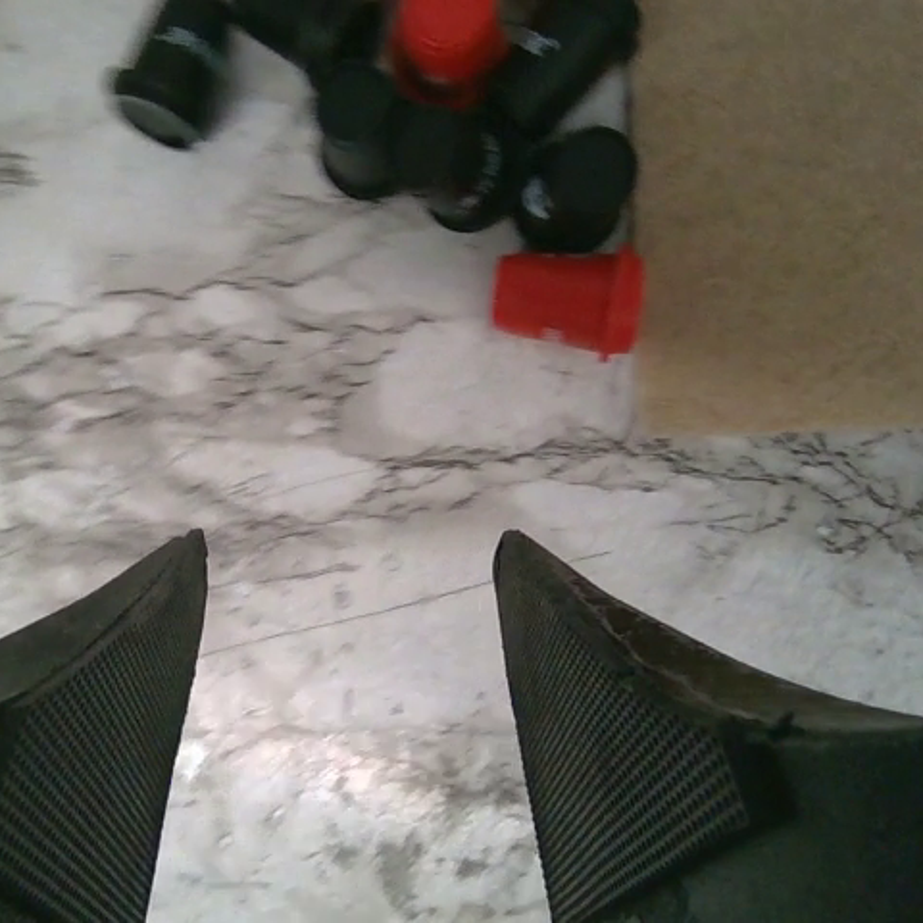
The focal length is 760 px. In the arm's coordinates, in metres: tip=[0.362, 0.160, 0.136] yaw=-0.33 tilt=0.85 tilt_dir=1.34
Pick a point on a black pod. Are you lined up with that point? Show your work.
Black pod: pixel (168, 95)
Where the gripper would land if lowered vertically: (388, 507)
Gap right in the picture ~ -0.064 m
Gap up in the picture ~ 0.130 m
Picture right, in the arm's axes = (cos(yaw), sin(yaw)) = (cos(-0.33), sin(-0.33)) = (0.946, -0.324)
Picture up, in the arm's axes = (-sin(yaw), cos(yaw)) = (0.324, 0.946)
Move = gap right * picture right + gap up * picture up = -0.064 * (0.946, -0.324) + 0.130 * (0.324, 0.946) = (-0.018, 0.144) m
Goal = tip + move = (0.362, 0.160) + (-0.018, 0.144) = (0.344, 0.304) m
Distance to move = sqrt((-0.018)**2 + 0.144**2) = 0.145 m
Lined up (within 0.02 m)? 0.145 >= 0.02, so no
